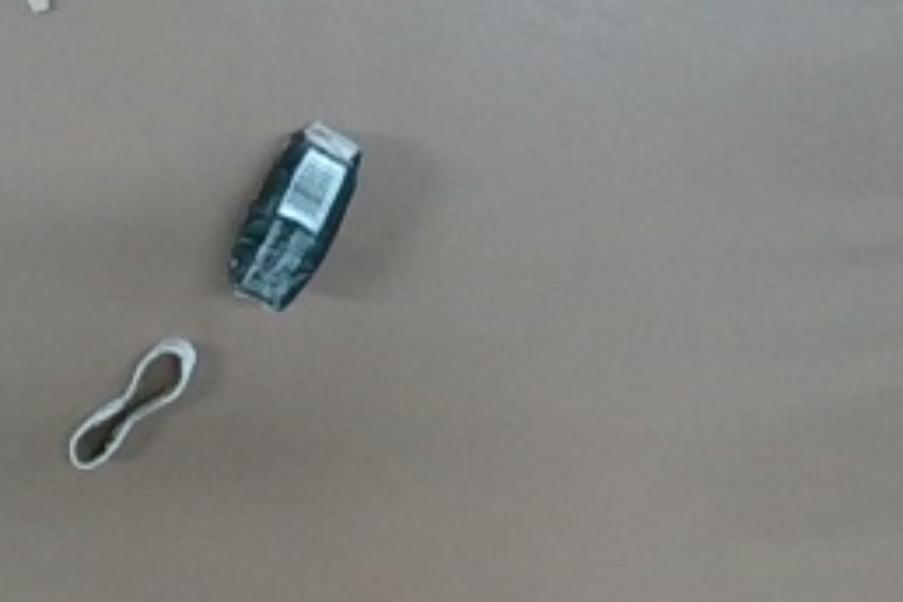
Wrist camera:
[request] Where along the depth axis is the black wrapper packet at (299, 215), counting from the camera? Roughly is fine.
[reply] Roughly 56 centimetres from the viewpoint.
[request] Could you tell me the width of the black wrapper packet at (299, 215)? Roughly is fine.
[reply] 4 centimetres wide.
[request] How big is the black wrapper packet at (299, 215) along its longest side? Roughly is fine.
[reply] Maybe 8 centimetres.
